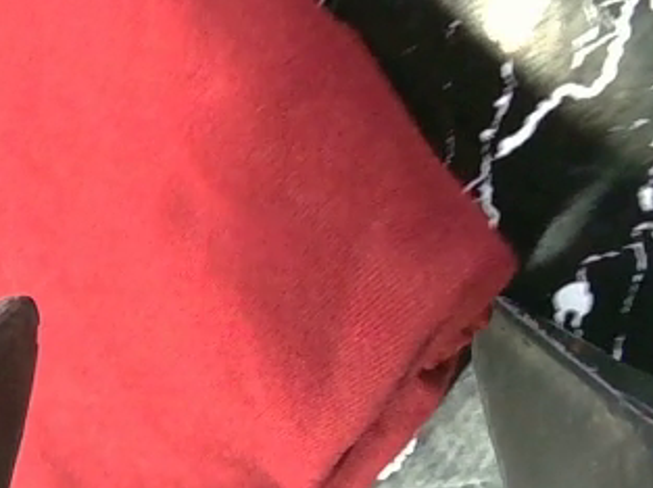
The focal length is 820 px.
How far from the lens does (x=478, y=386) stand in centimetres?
15.5

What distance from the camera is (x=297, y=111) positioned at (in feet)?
0.455

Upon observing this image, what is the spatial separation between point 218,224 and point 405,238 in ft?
0.131

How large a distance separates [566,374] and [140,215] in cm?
9.5

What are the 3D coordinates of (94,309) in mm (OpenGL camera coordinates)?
(-54, -15, -188)

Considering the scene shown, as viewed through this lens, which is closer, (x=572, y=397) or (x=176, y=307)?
(x=572, y=397)

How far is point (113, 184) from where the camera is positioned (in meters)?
0.173

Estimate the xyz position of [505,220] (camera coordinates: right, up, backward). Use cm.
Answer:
(3.2, 0.5, -15.1)

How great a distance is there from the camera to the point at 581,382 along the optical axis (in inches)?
4.16

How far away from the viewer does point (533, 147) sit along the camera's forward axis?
145mm

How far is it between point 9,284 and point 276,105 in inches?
4.11

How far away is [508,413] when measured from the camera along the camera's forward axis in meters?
0.137

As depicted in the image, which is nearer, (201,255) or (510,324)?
(510,324)

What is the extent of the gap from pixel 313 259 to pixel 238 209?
18 millimetres

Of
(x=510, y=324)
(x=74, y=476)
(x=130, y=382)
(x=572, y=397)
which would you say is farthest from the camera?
(x=74, y=476)

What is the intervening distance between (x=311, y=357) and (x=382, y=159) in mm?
39

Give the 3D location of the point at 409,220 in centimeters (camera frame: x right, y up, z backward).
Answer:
(1.3, 0.4, -13.4)

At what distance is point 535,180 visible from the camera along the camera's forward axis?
0.146 meters

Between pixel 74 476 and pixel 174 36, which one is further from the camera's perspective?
pixel 74 476

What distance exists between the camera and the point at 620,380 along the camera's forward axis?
104 millimetres

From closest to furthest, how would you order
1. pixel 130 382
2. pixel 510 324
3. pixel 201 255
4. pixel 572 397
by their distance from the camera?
pixel 572 397, pixel 510 324, pixel 201 255, pixel 130 382

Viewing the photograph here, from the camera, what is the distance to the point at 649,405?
96mm

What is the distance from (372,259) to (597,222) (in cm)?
3.9
